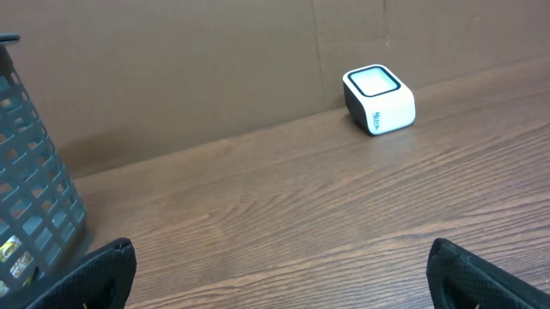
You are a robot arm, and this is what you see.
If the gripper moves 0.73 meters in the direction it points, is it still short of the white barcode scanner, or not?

No.

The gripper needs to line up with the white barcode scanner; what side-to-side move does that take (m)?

Right 0.176 meters.

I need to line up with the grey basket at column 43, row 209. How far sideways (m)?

Left 0.270 meters.

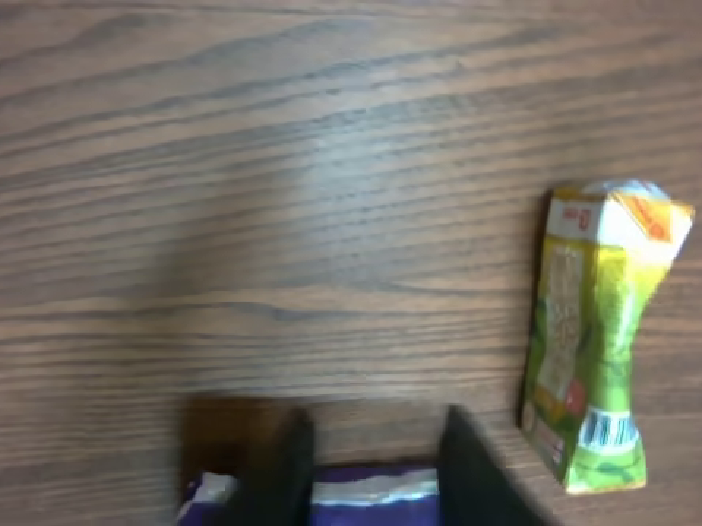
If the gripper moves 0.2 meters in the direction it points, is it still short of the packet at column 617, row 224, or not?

No.

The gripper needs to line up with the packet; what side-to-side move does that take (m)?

Right 0.098 meters.

